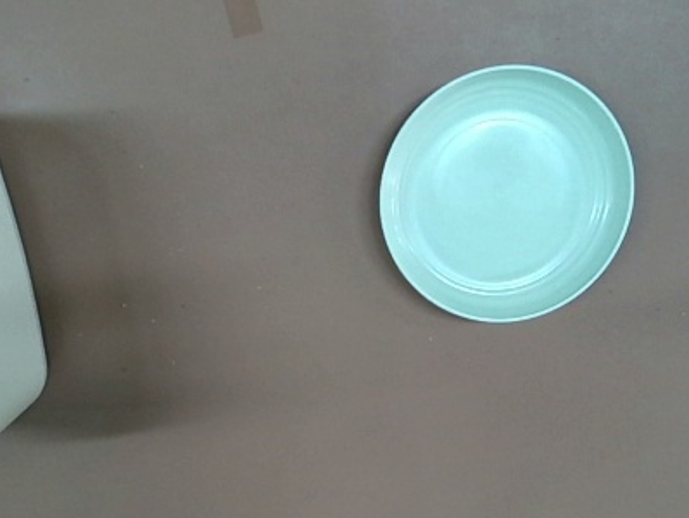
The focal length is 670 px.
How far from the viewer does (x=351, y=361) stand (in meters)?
0.573

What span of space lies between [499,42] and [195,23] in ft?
0.769

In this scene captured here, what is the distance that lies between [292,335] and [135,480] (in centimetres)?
19.9

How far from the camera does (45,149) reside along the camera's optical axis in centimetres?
53.3

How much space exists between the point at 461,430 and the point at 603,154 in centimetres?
25.9

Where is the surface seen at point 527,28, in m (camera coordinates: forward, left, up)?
(0.532, -0.141, 0.177)

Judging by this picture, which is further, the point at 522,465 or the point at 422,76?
the point at 522,465

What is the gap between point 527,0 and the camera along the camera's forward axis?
20.82 inches

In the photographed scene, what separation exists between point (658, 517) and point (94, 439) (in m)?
0.521

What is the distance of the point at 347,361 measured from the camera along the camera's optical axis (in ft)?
1.881

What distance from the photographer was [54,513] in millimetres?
590

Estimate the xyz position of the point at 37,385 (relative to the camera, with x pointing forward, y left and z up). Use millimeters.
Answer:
(532, 252, -104)

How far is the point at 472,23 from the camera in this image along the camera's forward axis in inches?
20.86

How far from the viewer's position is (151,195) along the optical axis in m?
0.543

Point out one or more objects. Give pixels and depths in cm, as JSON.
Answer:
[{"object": "mint-green plate", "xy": [506, 195], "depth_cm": 54.7}]

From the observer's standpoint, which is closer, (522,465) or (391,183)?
(391,183)

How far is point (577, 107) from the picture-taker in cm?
52.8

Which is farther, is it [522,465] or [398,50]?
[522,465]
